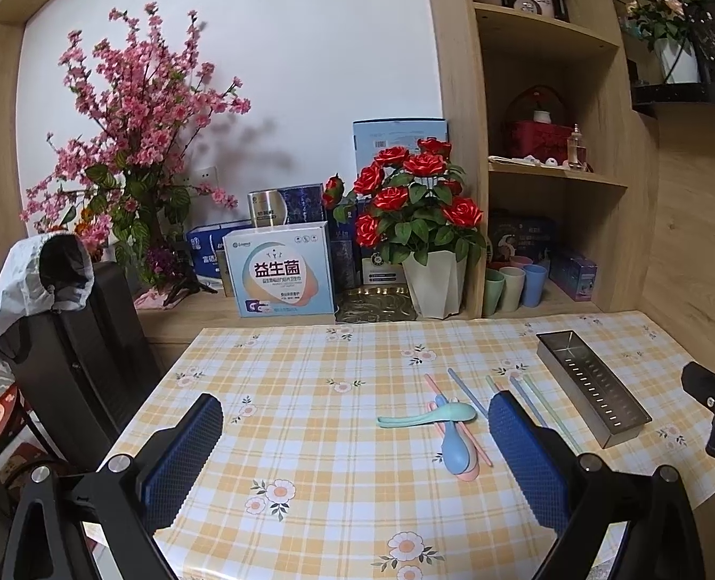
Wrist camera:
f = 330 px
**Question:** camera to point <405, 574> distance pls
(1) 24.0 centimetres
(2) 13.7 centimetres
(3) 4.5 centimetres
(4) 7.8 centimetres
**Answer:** (1) 24.0 centimetres

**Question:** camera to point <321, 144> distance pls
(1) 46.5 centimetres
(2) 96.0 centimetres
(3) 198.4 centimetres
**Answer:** (2) 96.0 centimetres

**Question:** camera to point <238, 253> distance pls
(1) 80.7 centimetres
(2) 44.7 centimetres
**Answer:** (1) 80.7 centimetres

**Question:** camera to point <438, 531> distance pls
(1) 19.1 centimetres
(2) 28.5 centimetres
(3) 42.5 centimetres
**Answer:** (2) 28.5 centimetres

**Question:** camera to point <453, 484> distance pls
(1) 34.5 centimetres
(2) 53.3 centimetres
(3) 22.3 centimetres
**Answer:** (1) 34.5 centimetres

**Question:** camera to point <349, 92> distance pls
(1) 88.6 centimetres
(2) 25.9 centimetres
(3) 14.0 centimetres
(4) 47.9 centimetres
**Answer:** (1) 88.6 centimetres

